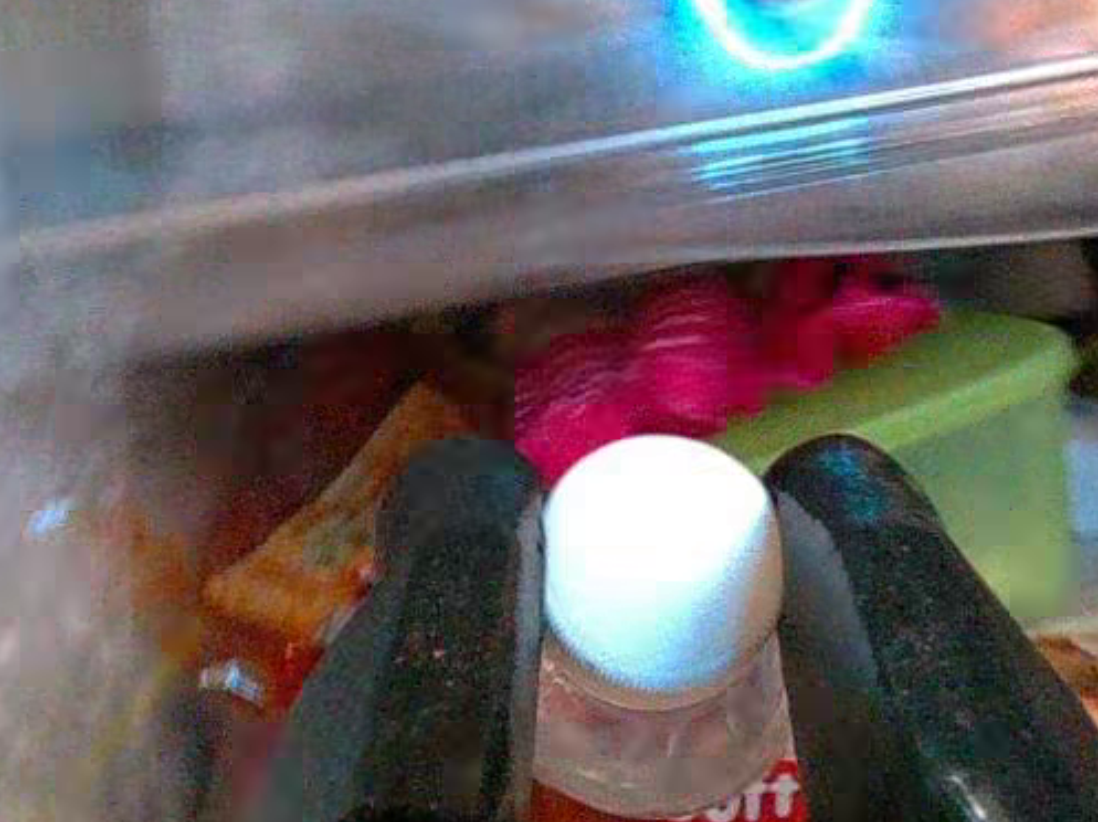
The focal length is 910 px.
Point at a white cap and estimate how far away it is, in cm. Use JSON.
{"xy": [661, 527], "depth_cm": 9.1}
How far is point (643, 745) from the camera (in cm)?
10.5
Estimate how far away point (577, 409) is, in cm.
25.3
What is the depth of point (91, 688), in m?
0.161
